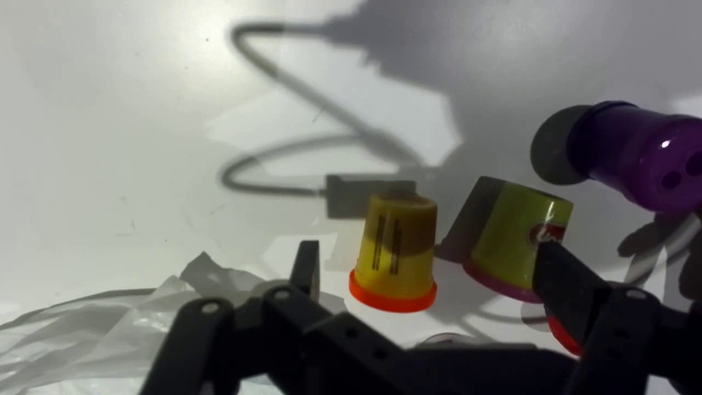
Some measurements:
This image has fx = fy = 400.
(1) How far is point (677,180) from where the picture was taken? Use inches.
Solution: around 7 inches
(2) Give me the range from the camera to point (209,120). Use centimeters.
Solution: around 22 centimeters
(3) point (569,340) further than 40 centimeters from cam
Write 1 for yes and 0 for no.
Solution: 0
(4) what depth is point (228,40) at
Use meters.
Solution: around 0.20 meters
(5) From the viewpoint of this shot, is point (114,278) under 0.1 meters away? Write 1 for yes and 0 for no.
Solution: 0
